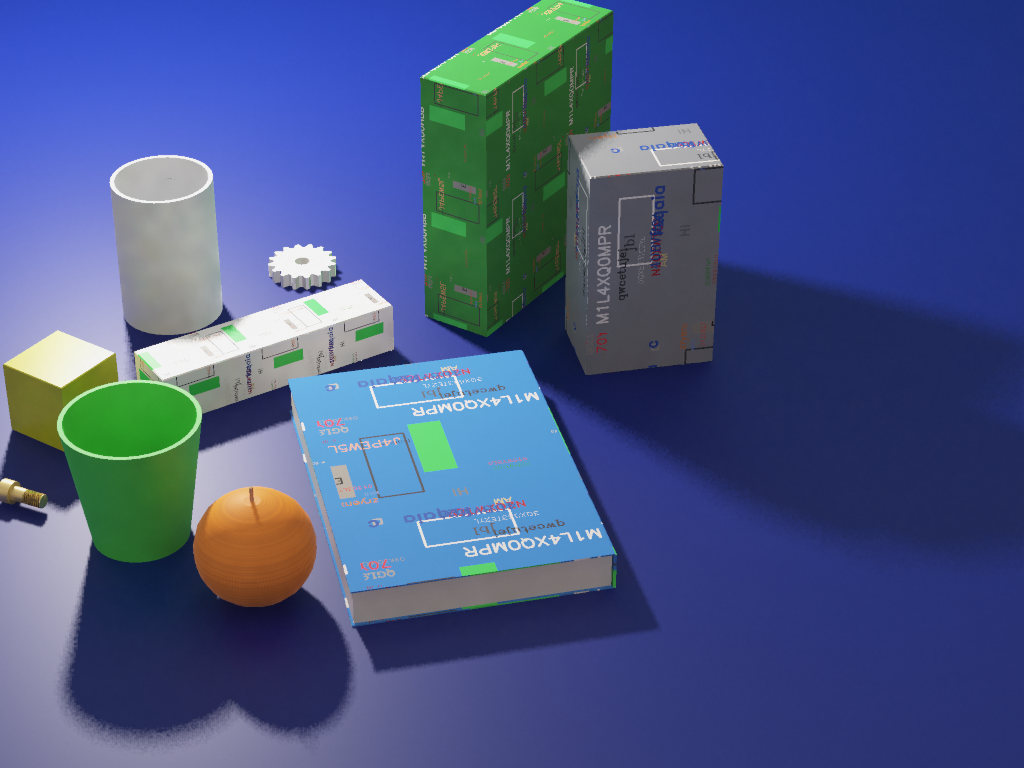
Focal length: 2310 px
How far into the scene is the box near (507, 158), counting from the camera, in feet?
Roughly 5.4 ft

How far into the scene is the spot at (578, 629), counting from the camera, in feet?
Roughly 4.6 ft

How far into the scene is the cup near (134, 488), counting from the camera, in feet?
Roughly 4.7 ft

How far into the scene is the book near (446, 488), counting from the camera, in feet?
Roughly 4.9 ft

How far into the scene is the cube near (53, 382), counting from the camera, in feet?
Roughly 5.1 ft

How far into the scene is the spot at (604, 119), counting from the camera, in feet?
Roughly 5.7 ft

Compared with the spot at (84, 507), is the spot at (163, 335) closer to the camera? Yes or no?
No

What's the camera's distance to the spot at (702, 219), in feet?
Roughly 5.2 ft

